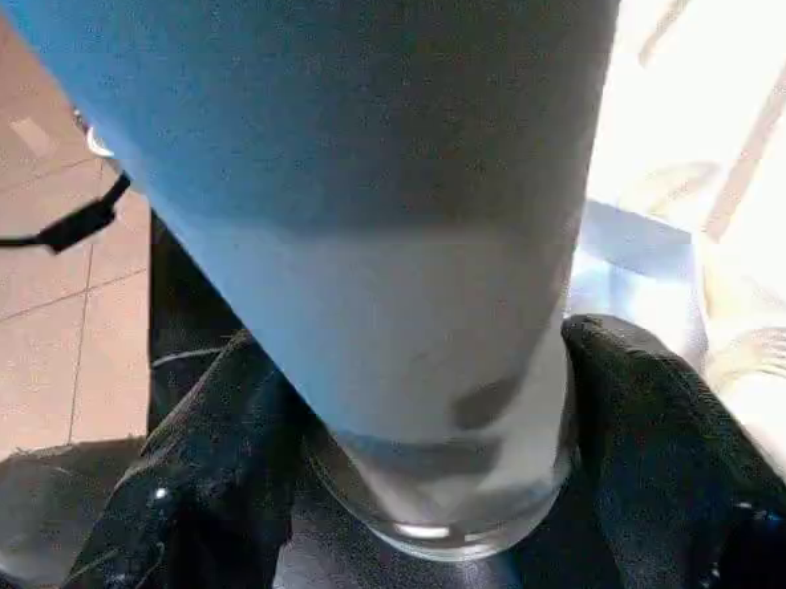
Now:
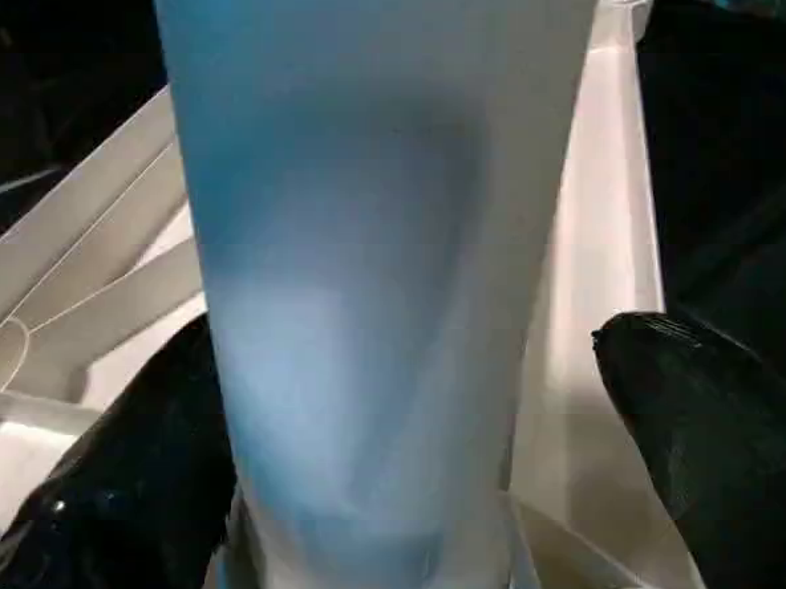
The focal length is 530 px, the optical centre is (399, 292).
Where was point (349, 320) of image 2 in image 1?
out of view
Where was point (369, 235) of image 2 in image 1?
out of view
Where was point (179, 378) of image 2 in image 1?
on the gripper
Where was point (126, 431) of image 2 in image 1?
on the gripper
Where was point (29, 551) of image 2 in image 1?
on the gripper
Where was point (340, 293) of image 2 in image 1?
out of view
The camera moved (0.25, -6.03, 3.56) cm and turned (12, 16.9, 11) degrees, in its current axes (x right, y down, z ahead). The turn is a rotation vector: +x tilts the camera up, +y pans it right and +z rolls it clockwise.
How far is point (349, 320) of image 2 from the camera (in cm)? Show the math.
Match in image 1: out of view, so can't triangulate
Depth: about 5.2 cm
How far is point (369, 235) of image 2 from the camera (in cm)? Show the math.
Match in image 1: out of view, so can't triangulate
Depth: about 4.8 cm
